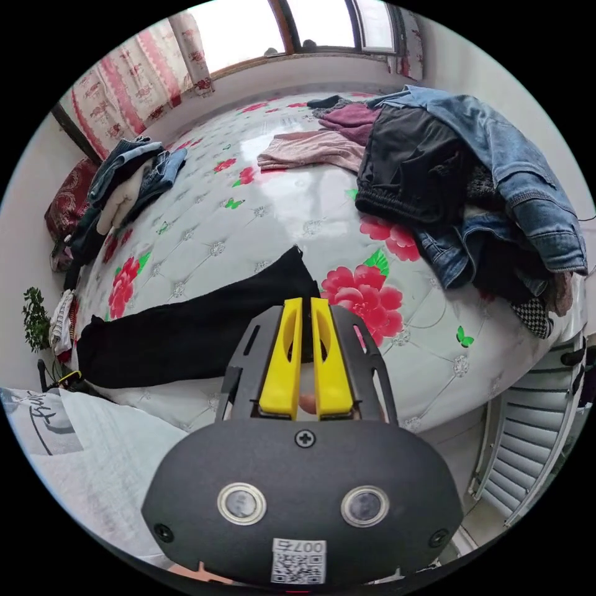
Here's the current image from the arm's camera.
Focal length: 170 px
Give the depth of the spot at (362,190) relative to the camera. It's about 265 mm away.
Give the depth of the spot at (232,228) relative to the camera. It's about 324 mm away.
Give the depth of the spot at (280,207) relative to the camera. It's about 321 mm away.
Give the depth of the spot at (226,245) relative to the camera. It's about 312 mm away.
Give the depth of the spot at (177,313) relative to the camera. It's about 278 mm away.
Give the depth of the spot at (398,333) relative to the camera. It's about 220 mm away.
